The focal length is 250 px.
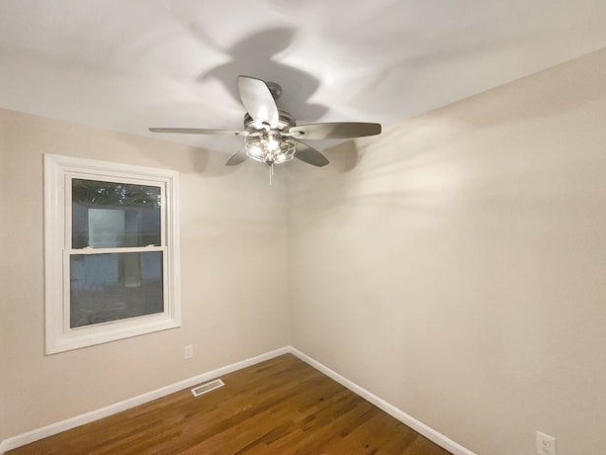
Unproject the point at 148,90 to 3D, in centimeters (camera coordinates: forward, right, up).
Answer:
(159, -96, 85)

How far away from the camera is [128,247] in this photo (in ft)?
7.65

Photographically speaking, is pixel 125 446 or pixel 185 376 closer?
pixel 125 446

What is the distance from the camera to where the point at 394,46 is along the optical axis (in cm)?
122

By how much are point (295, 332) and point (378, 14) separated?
10.1ft

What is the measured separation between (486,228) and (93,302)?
306 centimetres

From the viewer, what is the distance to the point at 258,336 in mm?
2993

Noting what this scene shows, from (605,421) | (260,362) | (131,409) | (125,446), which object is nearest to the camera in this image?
(605,421)

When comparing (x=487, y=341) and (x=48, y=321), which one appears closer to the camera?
(x=487, y=341)

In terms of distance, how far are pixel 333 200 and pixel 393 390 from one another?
1767 mm

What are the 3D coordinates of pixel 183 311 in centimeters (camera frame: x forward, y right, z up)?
(251, -118, -82)

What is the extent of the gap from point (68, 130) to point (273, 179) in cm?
188

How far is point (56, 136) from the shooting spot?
1978 mm

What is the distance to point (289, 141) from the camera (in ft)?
5.28

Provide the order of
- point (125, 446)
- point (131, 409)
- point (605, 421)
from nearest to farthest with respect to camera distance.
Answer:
point (605, 421)
point (125, 446)
point (131, 409)

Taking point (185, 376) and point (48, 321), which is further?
point (185, 376)

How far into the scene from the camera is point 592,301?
3.97 ft

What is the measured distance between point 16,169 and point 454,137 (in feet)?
10.2

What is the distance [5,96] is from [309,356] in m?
3.32

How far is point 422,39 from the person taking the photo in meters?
1.17

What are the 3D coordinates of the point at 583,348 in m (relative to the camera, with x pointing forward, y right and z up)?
(1.23, 1.40, -0.61)

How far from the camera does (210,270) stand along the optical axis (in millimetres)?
2677

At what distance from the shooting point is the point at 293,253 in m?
3.18
